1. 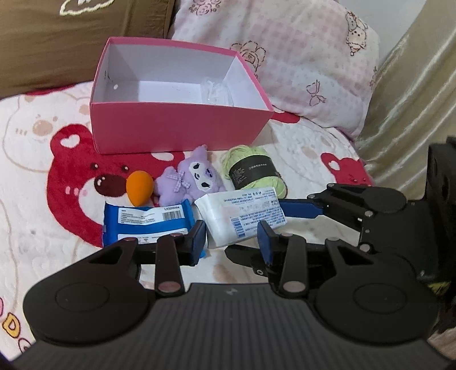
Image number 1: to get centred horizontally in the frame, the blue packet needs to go right.
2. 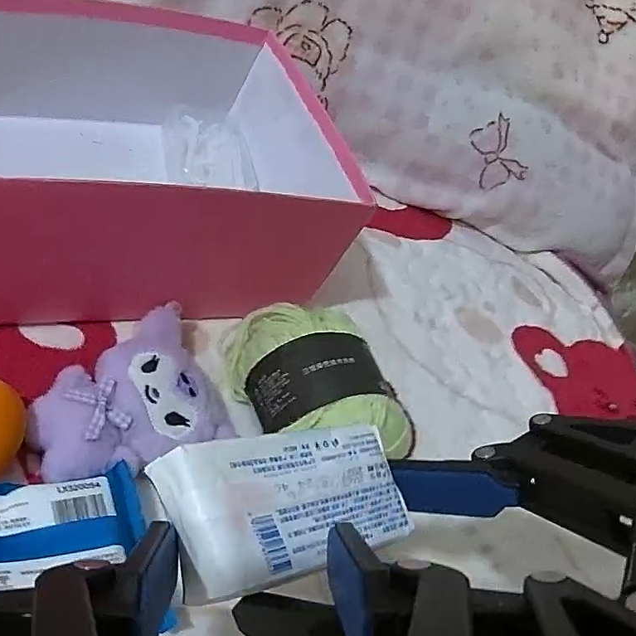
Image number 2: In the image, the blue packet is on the left.
